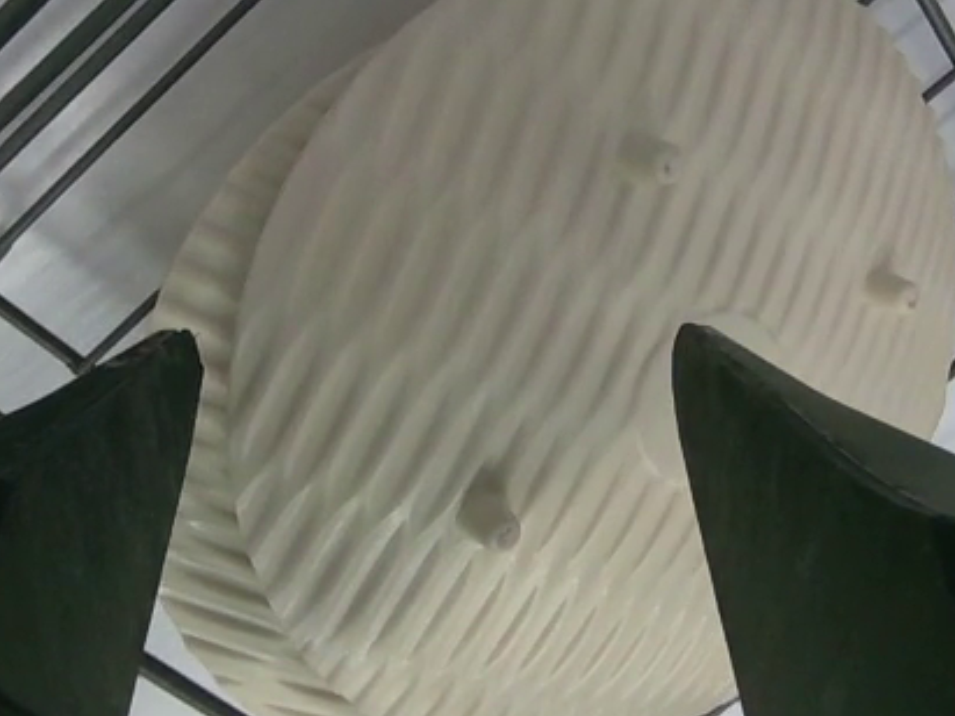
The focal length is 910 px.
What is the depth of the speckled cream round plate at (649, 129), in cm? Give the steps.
Real span ≈ 18.5 cm
Edges: (255, 707), (857, 8)
Span in pixels = √((857 - 255)² + (707 - 8)²) = 922 px
Distance from the camera = focal length · real span / span in pixels = 910 · 18.5 / 922 = 18.3 cm
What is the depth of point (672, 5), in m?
0.168
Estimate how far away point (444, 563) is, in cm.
17.0
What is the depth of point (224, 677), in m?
0.175
